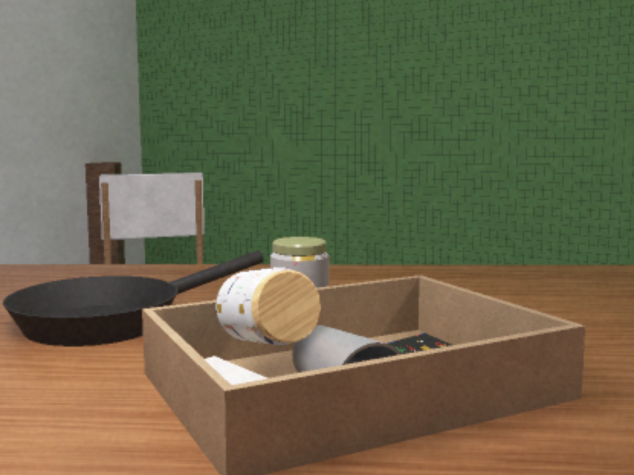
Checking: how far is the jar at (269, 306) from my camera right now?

0.633 meters.

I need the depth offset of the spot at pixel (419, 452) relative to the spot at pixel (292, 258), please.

-0.296 meters.

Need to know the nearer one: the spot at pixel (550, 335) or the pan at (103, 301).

The spot at pixel (550, 335).

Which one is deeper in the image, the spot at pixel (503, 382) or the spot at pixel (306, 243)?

The spot at pixel (306, 243).

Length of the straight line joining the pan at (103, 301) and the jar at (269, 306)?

0.478 meters.

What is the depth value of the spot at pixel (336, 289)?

0.835 meters.

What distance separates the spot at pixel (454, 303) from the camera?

0.836 meters.

